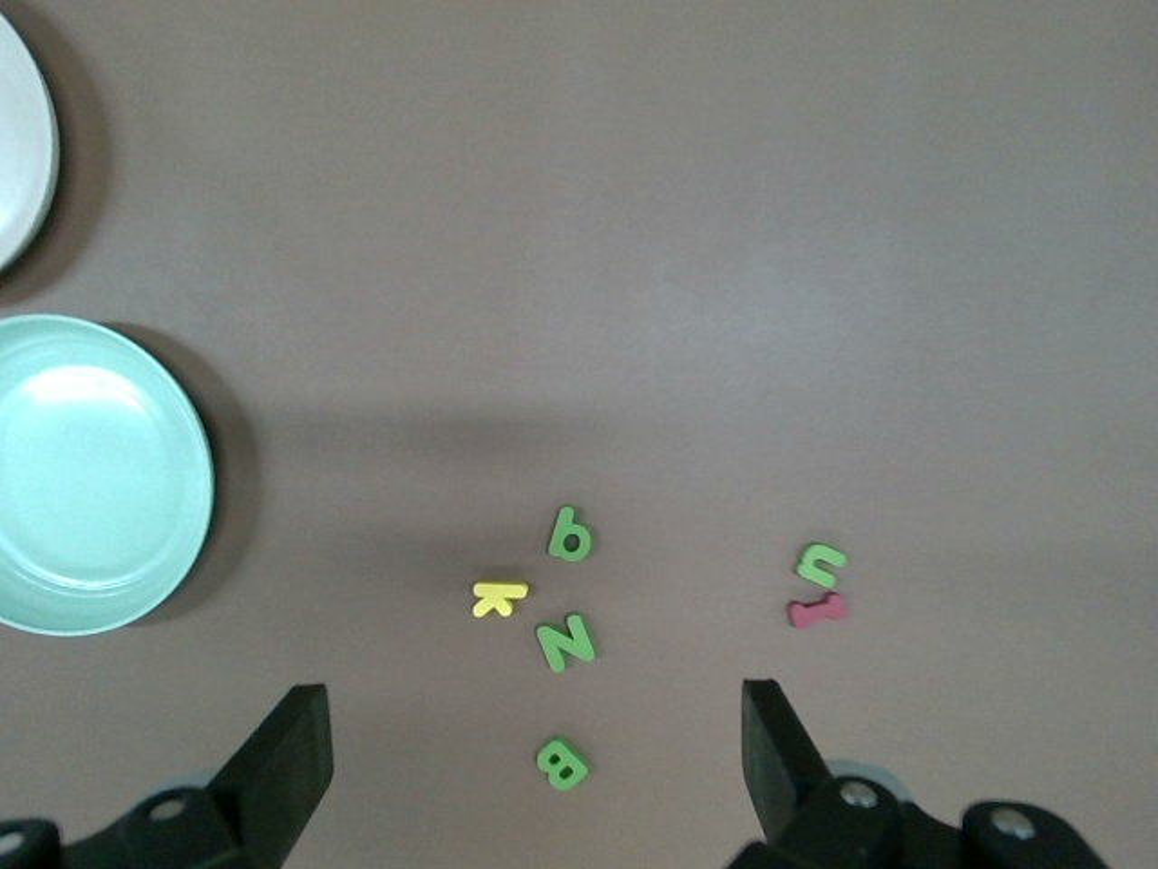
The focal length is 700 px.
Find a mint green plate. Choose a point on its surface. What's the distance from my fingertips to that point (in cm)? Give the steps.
Where the fingertips would meet: at (536, 692), depth ≈ 16.4 cm
Mint green plate: at (105, 466), depth ≈ 44.5 cm
Ahead = object depth - fingertip depth = 44.5 - 16.4 = 28.1 cm
Right of the fingertips ≈ -29.5 cm
Down from the fingertips ≈ -4.1 cm
Total distance = √(ahead² + right² + down²) = √(28.1² + (-29.5)² + (-4.1)²) = 40.9 cm
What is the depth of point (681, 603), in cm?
44.1
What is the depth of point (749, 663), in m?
0.442
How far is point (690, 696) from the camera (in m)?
0.446
